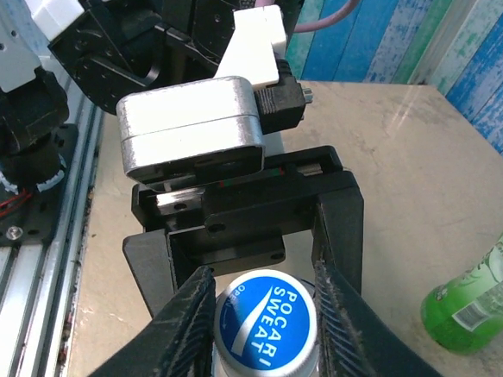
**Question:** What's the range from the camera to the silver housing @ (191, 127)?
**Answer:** The silver housing @ (191, 127) appears at a camera distance of 3.8 inches.

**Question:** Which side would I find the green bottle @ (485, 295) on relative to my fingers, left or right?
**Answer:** Measured against the claw, the green bottle @ (485, 295) lies right.

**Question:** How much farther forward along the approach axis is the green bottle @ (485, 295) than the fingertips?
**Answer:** Projected onto the approach axis, the distance from the fingertips to the green bottle @ (485, 295) comes to 5.8 inches.

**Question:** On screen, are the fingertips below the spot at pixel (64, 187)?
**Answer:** Yes.

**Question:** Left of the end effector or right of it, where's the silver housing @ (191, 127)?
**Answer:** From the hand's current position, the silver housing @ (191, 127) is to the left.

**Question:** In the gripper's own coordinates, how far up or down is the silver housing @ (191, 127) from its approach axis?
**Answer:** From the hand camera's perspective, the silver housing @ (191, 127) is offset from the gripper centerline by 1.5 inches up.

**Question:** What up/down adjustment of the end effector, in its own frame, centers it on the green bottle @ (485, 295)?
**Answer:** Seen from the wrist camera, the green bottle @ (485, 295) sits off the gripper axis vertically, at 6.6 inches down.

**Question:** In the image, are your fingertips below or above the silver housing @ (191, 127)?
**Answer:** The fingertips appear below the silver housing @ (191, 127) in the image.

